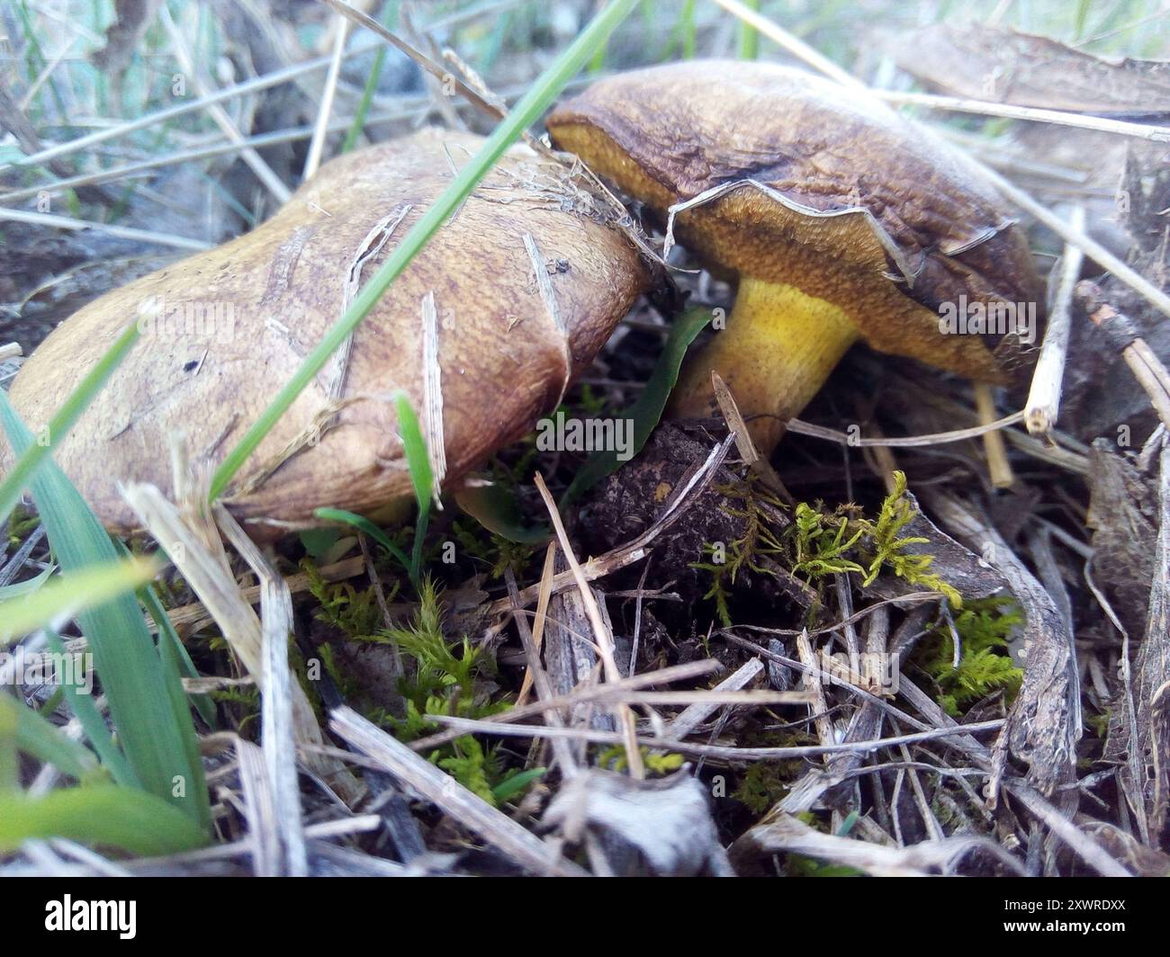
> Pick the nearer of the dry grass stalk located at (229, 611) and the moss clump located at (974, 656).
the dry grass stalk
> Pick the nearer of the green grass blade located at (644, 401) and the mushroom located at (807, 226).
the mushroom
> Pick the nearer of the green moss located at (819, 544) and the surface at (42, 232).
the green moss located at (819, 544)
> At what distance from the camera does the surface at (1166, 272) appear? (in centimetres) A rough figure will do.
14 centimetres
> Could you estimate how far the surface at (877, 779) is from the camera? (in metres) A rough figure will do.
0.12 metres
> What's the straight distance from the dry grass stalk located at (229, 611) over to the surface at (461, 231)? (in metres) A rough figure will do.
0.06 metres
